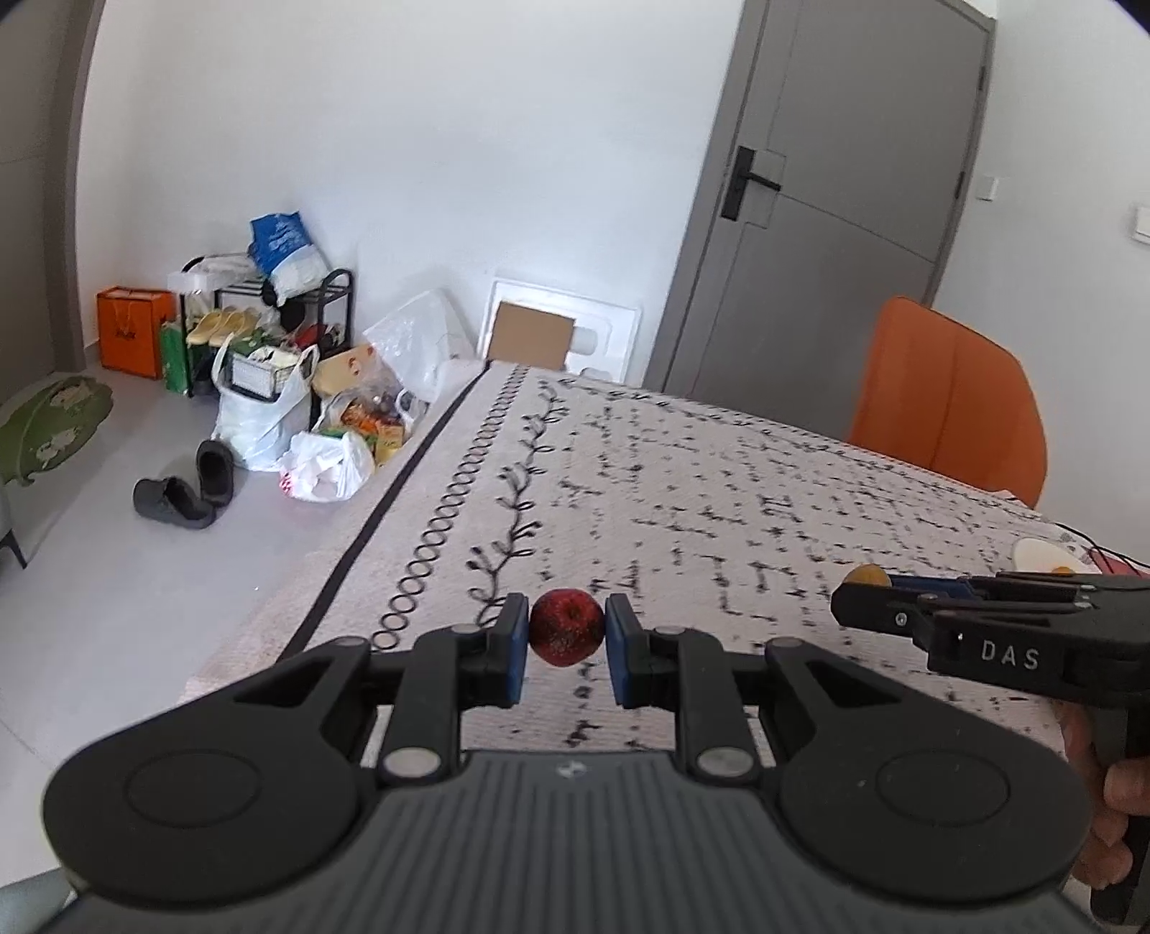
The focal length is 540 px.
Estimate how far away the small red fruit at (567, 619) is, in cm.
14.5
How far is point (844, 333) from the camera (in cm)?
154.0
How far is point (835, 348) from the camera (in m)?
1.567
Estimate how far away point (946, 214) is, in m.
1.282
